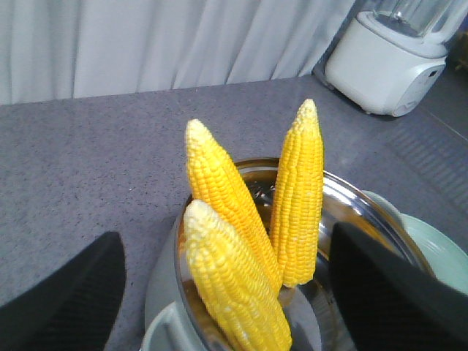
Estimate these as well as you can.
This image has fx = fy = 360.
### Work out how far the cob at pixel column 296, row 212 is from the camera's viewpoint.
Close to 34.6cm.

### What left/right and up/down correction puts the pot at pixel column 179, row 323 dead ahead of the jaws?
3.0cm left and 12.2cm down should do it.

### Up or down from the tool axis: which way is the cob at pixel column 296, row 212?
Move down.

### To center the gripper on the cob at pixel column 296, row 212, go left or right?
Confirmed: right.

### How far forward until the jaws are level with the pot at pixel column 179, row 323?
About 8.9cm.

